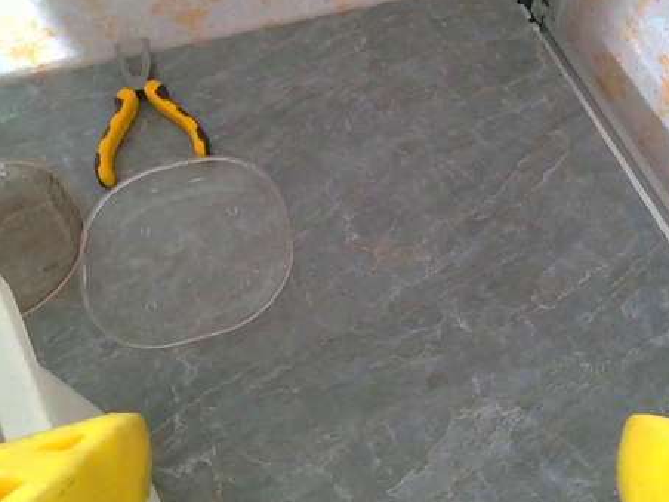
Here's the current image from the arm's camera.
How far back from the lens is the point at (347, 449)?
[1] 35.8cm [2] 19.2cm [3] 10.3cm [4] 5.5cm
1
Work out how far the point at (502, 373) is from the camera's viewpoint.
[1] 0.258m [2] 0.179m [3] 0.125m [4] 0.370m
4
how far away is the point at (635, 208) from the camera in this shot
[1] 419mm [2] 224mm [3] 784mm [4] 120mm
1
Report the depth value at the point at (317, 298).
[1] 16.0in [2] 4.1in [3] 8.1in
1
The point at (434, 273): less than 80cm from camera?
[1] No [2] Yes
2
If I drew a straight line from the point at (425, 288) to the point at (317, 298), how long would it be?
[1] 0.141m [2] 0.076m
2
